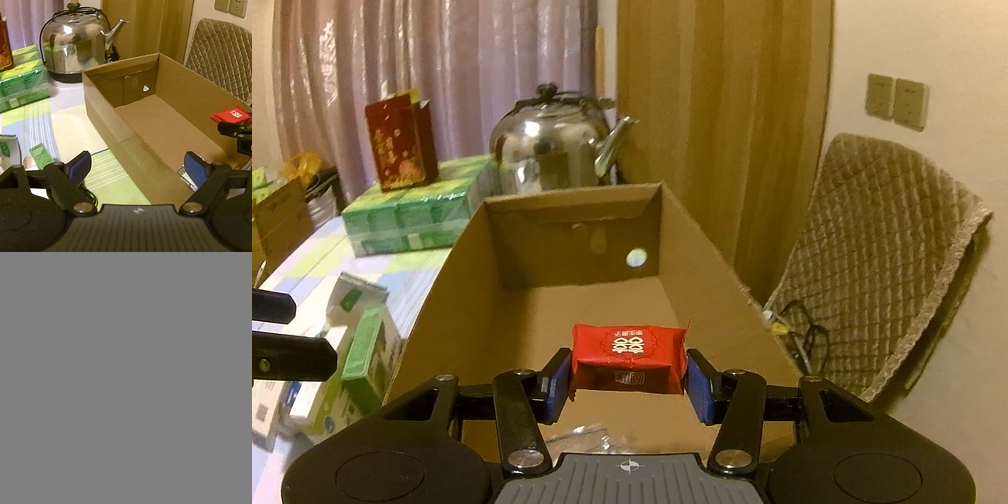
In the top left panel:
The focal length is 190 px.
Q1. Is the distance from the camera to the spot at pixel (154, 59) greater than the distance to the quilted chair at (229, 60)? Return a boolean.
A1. false

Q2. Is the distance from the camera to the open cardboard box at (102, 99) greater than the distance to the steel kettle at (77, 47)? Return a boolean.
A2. false

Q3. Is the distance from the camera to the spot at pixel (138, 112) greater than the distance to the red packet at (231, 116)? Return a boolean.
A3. true

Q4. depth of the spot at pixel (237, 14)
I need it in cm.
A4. 59.3 cm

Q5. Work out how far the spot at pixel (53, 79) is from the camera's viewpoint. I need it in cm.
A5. 58.8 cm

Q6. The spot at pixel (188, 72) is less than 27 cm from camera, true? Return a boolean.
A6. false

